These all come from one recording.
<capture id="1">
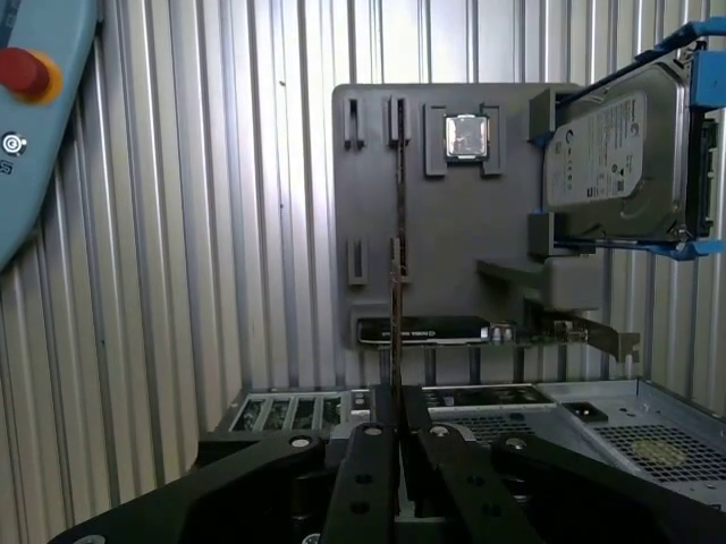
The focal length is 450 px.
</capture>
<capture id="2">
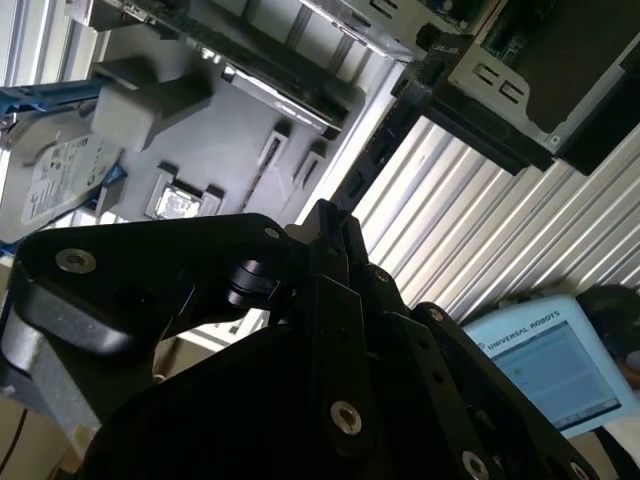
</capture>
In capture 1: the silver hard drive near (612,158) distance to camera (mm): 276
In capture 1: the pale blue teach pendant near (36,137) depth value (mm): 321
